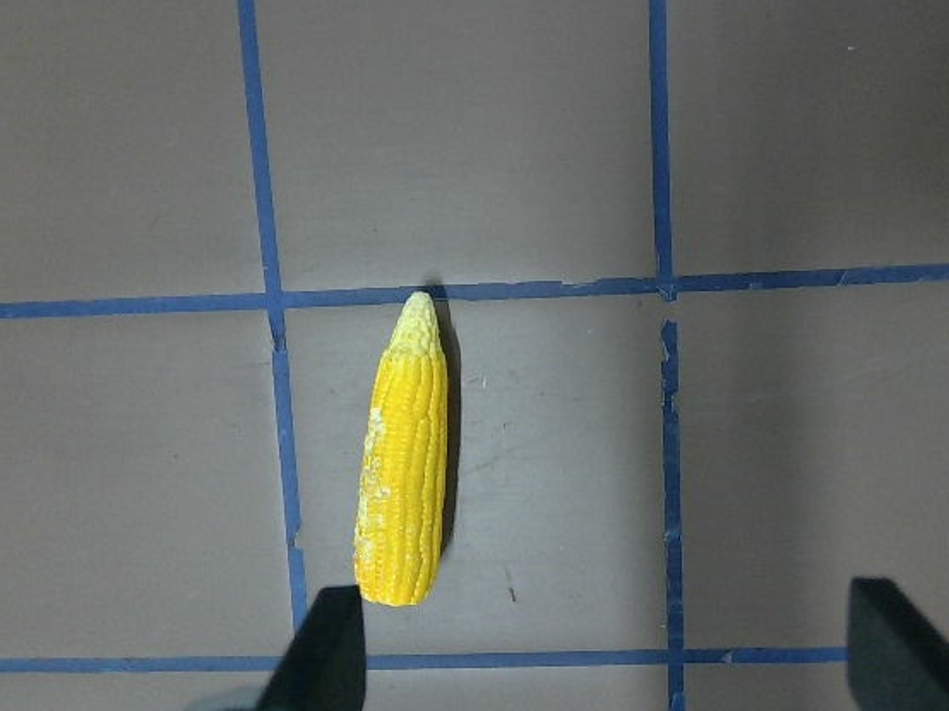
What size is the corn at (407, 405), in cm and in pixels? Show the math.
Physical span ≈ 17.9 cm
Edges: (393, 603), (415, 294)
Apparent span = √((415 − 393)² + (603 − 294)²) = 310 px
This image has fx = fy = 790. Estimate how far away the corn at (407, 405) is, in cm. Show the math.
Distance from the camera = focal length × physical span / apparent span = 790 × 17.9 / 310 = 45.6 cm
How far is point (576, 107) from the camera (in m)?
0.463
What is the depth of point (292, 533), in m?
0.507
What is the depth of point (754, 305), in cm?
47.5
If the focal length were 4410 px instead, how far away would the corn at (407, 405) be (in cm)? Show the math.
Distance from the camera = focal length × physical span / apparent span = 4410 × 17.9 / 310 = 254.6 cm
